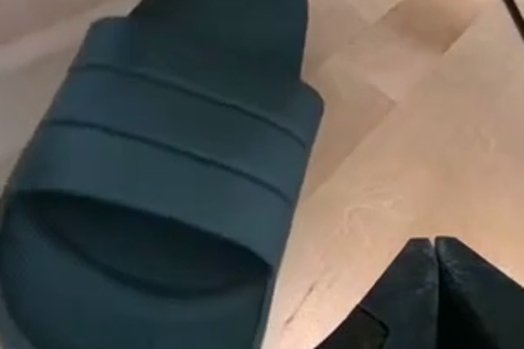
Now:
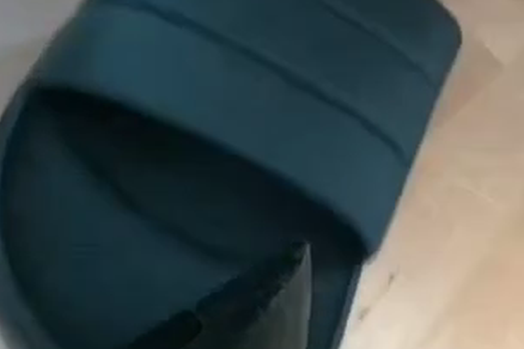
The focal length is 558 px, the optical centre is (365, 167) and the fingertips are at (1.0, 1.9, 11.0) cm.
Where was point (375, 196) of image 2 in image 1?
[269, 231]
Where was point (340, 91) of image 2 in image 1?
[232, 160]
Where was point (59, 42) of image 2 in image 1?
[24, 159]
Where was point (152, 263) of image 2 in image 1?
[112, 304]
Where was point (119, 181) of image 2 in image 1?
[84, 250]
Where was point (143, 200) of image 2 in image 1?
[103, 260]
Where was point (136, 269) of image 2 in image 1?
[101, 309]
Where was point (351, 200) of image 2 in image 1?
[245, 234]
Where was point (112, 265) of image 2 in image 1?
[83, 309]
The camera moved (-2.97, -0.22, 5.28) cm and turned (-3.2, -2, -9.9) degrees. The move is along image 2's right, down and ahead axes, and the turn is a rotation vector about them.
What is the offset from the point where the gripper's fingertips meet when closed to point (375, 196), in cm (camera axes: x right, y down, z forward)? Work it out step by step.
In image 1: (269, 231)
Lens distortion: small
With the camera's turn undone = (269, 231) rotated by (3.2, 2, 9.9) degrees = (282, 184)
Shift in x = 282 - 375 = -93 px
Pixels from centre = 282 - 365 = -83 px
Depth = (focal length * move right - pixels from centre * move ahead) / shift = (558 * (-2.97) - (-83) * 5.28) / (-93) = (-1657.26 - (-438.24)) / (-93) = -1219.02 / (-93) = 13.1 cm
Right of the camera = (x - centre x) * depth / focal length = (375 - 365) * 13.1 / 558 = 0.2 cm
Down from the camera = (y - centre y) * depth / focal length = (196 - 167) * 13.1 / 558 = 0.7 cm
Offset = (right, down, depth) - fingertips = (0.2, 0.7, 13.1) - (1.0, 1.9, 11.0) = (-0.8, -1.2, 2.1) cm
Between the fingers? no
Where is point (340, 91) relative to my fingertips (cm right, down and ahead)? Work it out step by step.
In image 1: (232, 160)
Lens distortion: small
With the camera's turn undone = (232, 160) rotated by (3.2, 2, 9.9) degrees = (258, 108)
Shift in x = 258 - 340 = -82 px
Pixels from centre = 258 - 365 = -107 px
Depth = (focal length * move right - pixels from centre * move ahead) / shift = (558 * (-2.97) - (-107) * 5.28) / (-82) = (-1657.26 - (-564.96)) / (-82) = -1092.3 / (-82) = 13.3 cm
Right of the camera = (x - centre x) * depth / focal length = (340 - 365) * 13.3 / 558 = -0.6 cm
Down from the camera = (y - centre y) * depth / focal length = (91 - 167) * 13.3 / 558 = -1.8 cm
Offset = (right, down, depth) - fingertips = (-0.6, -1.8, 13.3) - (1.0, 1.9, 11.0) = (-1.6, -3.7, 2.3) cm
Between the fingers? no
